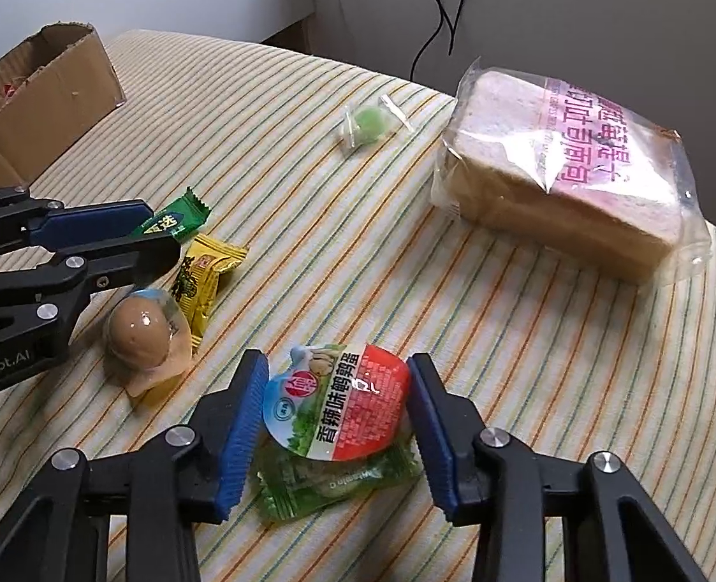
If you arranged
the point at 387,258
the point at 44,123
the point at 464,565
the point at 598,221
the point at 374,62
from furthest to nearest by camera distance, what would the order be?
the point at 374,62, the point at 44,123, the point at 387,258, the point at 598,221, the point at 464,565

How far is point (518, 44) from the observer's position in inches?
15.31

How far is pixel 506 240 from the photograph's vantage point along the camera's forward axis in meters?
0.149

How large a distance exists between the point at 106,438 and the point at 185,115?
0.603ft

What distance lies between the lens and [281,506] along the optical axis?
4.19 inches

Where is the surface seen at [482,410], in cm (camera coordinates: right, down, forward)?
(4.1, 3.9, 12.0)

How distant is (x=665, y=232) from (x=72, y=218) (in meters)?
0.235

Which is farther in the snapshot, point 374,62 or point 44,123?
point 374,62

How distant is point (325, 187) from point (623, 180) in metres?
0.125

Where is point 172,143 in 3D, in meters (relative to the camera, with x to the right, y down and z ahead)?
(-0.103, -0.082, 0.191)

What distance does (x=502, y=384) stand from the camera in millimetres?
124

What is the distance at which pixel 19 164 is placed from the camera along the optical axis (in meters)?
0.172

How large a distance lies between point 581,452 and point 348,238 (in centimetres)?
11.9

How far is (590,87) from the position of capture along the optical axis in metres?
0.373

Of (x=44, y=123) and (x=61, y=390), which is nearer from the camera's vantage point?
(x=61, y=390)

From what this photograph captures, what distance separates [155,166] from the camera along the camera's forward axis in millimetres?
183

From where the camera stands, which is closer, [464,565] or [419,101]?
[464,565]

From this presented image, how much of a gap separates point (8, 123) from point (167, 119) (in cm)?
10.8

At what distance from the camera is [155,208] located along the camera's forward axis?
16.9 centimetres

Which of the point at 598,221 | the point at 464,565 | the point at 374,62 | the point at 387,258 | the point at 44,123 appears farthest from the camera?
the point at 374,62

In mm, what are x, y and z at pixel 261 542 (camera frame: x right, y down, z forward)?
(-29, 80, 103)

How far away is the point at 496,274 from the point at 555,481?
87mm

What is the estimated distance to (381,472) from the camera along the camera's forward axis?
0.363 ft
